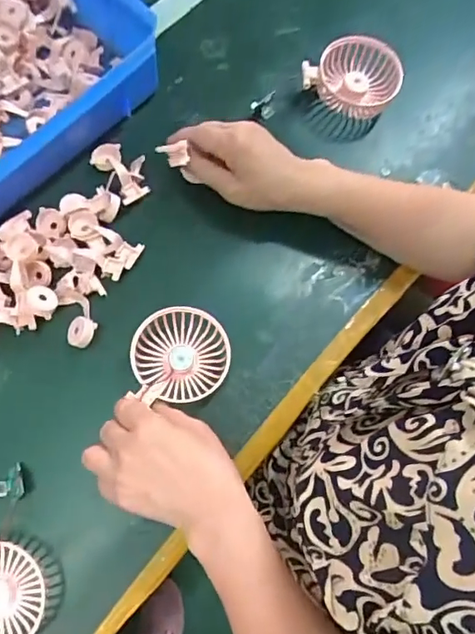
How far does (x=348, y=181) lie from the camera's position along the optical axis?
50.9 cm

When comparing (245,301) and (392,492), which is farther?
(245,301)

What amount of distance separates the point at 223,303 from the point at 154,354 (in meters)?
0.089

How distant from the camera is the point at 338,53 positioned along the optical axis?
594mm

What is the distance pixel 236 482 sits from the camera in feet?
1.226

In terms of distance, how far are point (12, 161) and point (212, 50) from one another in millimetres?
259

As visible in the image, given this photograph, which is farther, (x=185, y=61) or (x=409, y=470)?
(x=185, y=61)

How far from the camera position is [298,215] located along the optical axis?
52.6 cm

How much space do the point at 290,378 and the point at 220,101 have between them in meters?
0.335

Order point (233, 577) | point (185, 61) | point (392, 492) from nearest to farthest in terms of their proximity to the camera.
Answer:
point (392, 492) → point (233, 577) → point (185, 61)

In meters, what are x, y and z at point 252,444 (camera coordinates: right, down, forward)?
(0.014, 0.119, 0.470)

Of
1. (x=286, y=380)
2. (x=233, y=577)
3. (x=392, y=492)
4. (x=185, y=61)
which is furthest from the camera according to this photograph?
(x=185, y=61)

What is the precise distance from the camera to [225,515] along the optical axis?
1.198ft

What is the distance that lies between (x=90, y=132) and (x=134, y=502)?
376 mm

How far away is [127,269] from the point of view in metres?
0.507

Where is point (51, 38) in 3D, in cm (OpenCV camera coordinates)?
(-20.2, -30.1, 57.4)

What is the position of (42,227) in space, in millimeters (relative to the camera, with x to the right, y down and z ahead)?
(-200, -91, 524)

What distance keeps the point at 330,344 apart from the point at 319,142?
0.229 metres

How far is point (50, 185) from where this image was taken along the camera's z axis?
0.524m

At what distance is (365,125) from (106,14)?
0.304m

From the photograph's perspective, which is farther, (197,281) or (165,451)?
(197,281)

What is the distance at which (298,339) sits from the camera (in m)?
0.516

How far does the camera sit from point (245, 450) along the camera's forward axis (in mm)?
466
